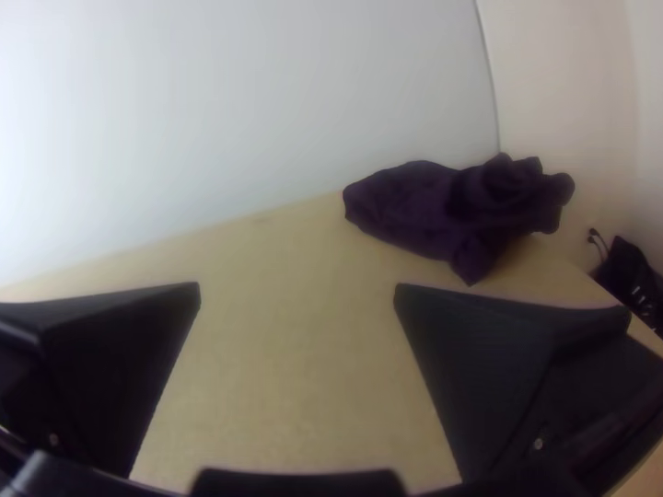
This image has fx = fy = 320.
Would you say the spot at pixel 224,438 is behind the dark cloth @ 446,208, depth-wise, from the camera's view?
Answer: No.
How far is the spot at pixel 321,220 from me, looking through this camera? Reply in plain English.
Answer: The spot at pixel 321,220 sits about 0.469 m away.
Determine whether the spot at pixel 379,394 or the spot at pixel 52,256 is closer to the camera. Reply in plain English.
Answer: the spot at pixel 379,394
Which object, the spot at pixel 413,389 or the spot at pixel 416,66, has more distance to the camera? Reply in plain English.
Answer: The more distant is the spot at pixel 416,66.
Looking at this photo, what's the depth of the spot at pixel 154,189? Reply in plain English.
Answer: It's about 0.595 m away.
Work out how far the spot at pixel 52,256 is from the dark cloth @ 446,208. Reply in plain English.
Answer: Close to 0.912 m.
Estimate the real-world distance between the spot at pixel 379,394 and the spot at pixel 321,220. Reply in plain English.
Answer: Estimated: 0.303 m.
